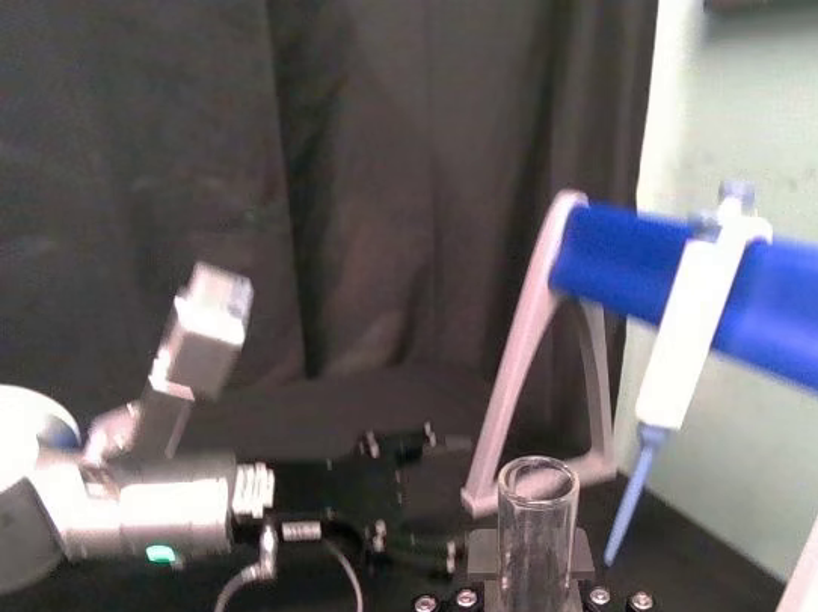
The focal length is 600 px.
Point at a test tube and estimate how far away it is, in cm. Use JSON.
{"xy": [536, 563], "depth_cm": 13.1}
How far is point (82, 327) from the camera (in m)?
0.64
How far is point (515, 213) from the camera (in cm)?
83.2
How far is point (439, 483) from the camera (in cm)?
57.6
